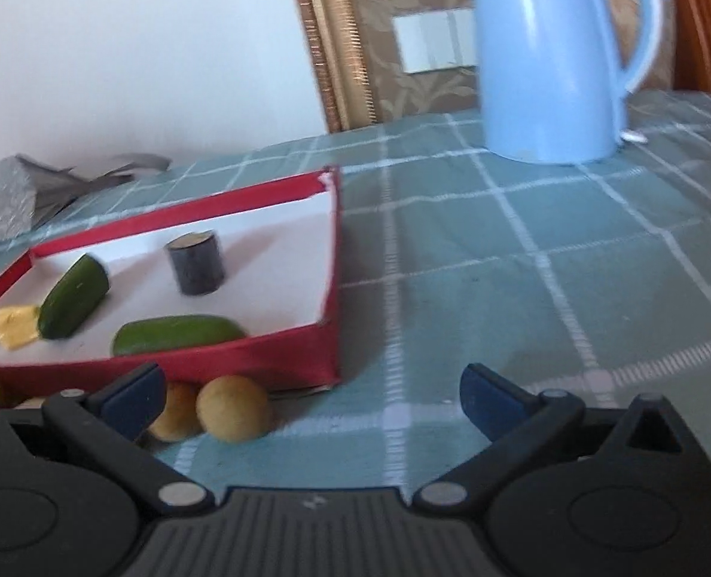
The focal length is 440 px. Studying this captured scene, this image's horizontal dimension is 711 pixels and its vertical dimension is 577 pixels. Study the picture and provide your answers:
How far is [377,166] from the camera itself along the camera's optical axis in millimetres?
438

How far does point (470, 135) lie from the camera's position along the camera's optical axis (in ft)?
1.535

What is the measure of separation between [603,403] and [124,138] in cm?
88.4

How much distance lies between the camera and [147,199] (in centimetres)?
51.9

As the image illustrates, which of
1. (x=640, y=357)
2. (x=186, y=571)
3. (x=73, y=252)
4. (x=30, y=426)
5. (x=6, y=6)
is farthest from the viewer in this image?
(x=6, y=6)

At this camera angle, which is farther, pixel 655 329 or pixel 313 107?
pixel 313 107

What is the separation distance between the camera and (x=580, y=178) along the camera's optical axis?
1.093 ft

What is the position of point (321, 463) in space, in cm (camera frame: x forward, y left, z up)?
(16.6, 1.2, -6.9)

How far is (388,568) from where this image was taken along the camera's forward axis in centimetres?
4.5

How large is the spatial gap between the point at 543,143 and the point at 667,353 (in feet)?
0.838

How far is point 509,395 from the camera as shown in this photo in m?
0.105

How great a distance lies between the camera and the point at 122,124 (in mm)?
742

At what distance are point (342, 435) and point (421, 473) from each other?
38 millimetres

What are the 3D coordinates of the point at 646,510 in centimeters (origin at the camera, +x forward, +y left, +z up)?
(4.8, -4.2, -3.2)

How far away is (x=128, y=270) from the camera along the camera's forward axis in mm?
337

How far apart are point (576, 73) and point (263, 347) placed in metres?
0.348

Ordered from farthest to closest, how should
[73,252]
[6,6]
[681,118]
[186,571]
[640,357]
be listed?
[6,6], [681,118], [73,252], [640,357], [186,571]

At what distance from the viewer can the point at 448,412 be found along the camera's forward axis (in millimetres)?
176

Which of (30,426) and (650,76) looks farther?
(650,76)

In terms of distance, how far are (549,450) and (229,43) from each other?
0.790 metres

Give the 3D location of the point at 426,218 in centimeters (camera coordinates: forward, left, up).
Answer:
(32.4, -5.3, 5.1)

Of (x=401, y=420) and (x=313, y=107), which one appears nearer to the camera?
(x=401, y=420)

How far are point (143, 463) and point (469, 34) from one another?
690 mm
